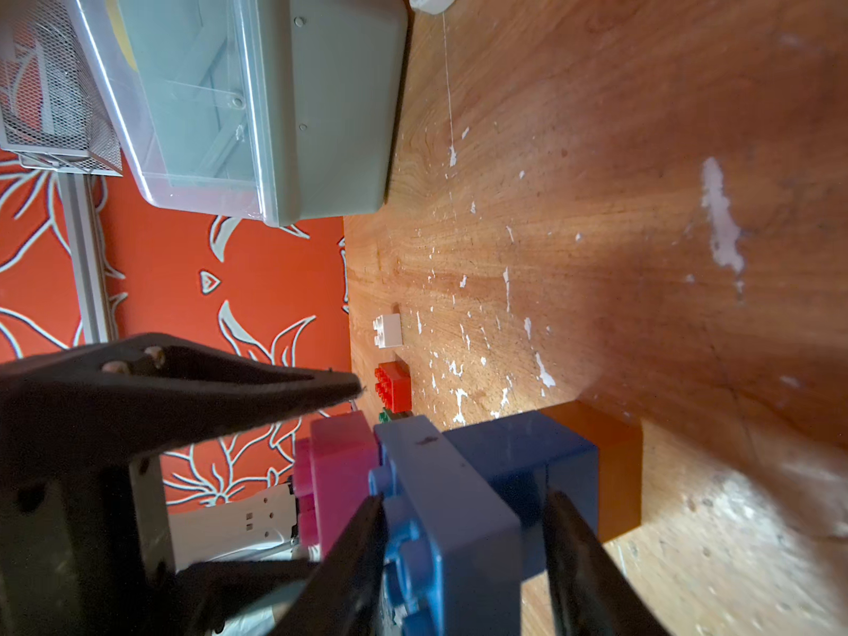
What is the current distance between the fingertips and the blue block at column 453, row 553? [inches] No need to be exact.
1

